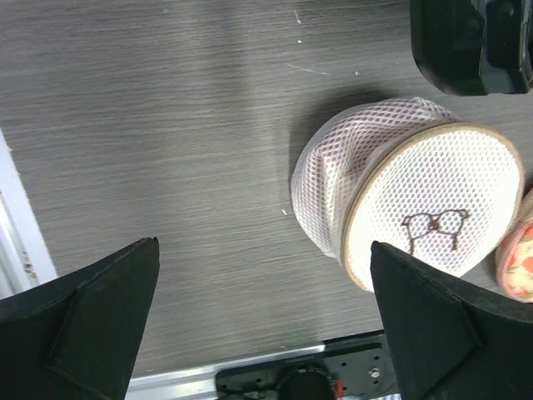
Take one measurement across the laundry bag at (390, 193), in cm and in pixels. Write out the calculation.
Actual size ≈ 19.1 cm
Endpoints: (293, 209), (522, 172)
Size in the image = √((522 - 293)² + (209 - 172)²) = 232 px
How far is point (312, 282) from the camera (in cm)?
38.3
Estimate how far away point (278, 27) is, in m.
0.283
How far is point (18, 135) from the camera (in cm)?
28.8
